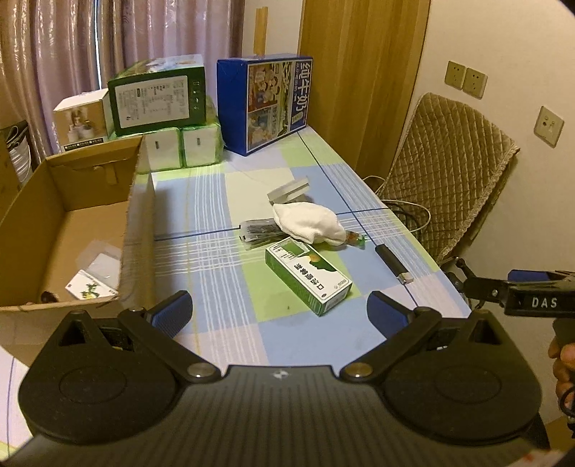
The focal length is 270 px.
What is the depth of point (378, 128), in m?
0.95
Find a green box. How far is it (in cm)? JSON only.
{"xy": [154, 95], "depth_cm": 44.4}
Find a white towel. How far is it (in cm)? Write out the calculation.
Position in the image: (310, 222)
Edges: (275, 220), (341, 225)
Apparent size = sqrt((341 - 275)^2 + (225 - 220)^2) = 66 px
True size: about 9.9 cm
Depth = focal length * true size / apparent size = 270 * 9.9 / 66 = 40.5 cm
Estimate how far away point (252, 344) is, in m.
0.29
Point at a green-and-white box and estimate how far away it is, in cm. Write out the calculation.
Position in the image: (296, 263)
Edges: (277, 242), (338, 302)
Apparent size = sqrt((338 - 277)^2 + (302 - 242)^2) = 86 px
True size: about 11.8 cm
Depth = focal length * true size / apparent size = 270 * 11.8 / 86 = 37.0 cm
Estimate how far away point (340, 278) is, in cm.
33.8
